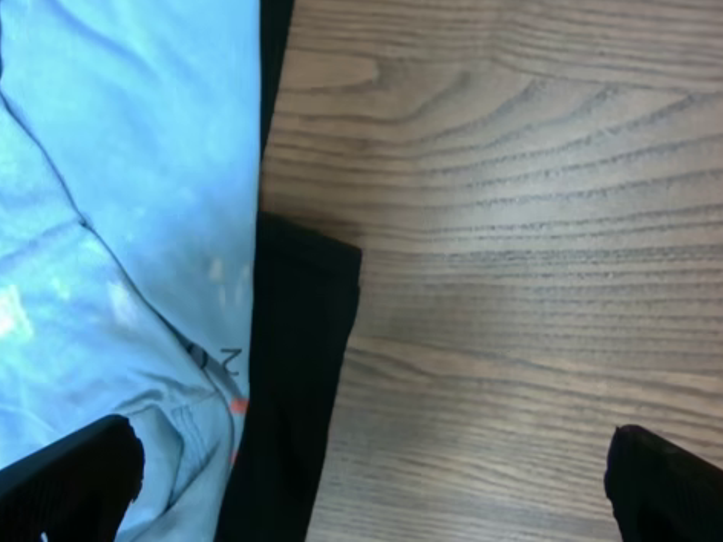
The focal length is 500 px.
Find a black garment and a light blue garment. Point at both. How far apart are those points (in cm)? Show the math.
Black garment: pixel (305, 276), depth ~ 22.2 cm
Light blue garment: pixel (71, 115), depth ~ 21.2 cm
Difference in the image plane ~ 12.2 cm
Depth difference = 22.2 - 21.2 = 1.0 cm
Distance = sqrt(difference in the image plane**2 + depth difference**2) = sqrt(12.2**2 + 1.0**2) = 12.2 cm
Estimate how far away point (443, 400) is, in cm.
22.8
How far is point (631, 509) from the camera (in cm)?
8.8
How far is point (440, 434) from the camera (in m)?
0.230
